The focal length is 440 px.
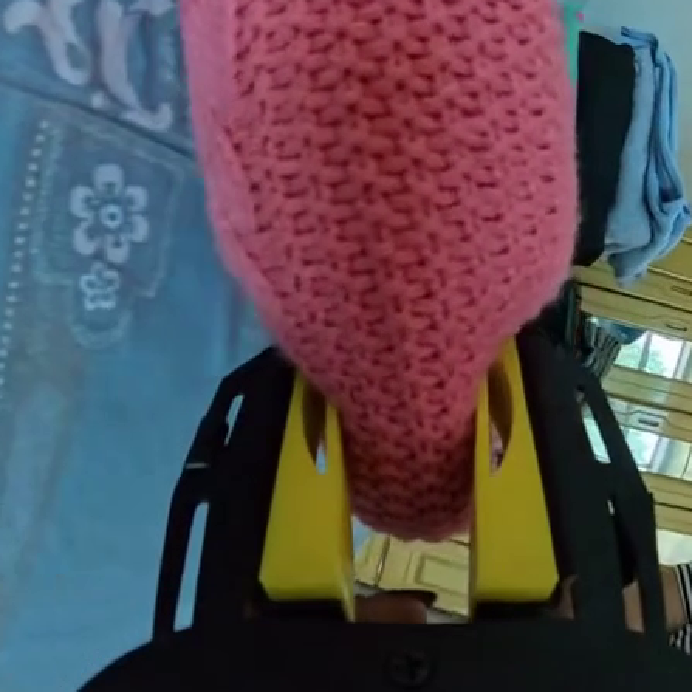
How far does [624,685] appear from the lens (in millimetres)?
39

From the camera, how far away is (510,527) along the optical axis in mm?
68

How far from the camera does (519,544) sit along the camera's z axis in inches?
2.59

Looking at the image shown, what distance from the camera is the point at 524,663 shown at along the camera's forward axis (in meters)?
0.045

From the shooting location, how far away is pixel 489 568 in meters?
0.063

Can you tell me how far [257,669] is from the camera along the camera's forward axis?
4.9 centimetres

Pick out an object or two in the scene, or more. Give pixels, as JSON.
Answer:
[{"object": "red knitted wool coat", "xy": [372, 48]}]

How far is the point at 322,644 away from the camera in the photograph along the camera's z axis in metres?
0.051
